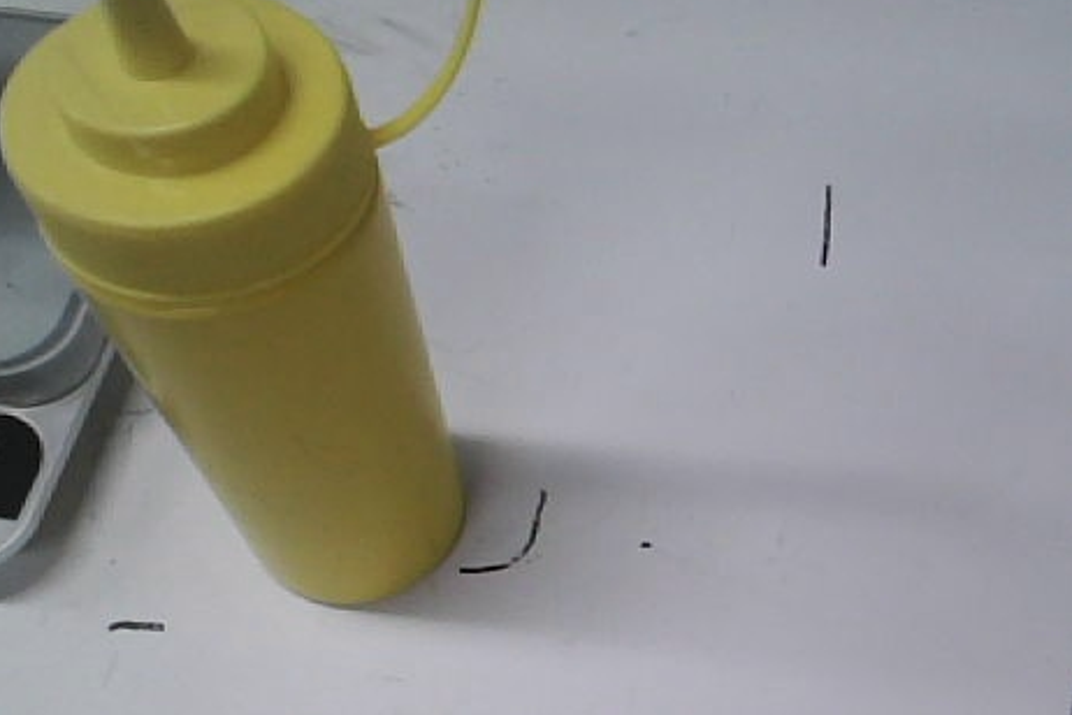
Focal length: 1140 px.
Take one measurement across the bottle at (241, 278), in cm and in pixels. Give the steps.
Actual span ~ 6.0 cm
Opposite edges: (119, 344), (387, 201)
Span in the image = sqrt((387 - 119)**2 + (344 - 201)**2) = 304 px
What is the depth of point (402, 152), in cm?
42.2
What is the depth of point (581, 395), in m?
0.375
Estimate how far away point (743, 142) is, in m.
0.432
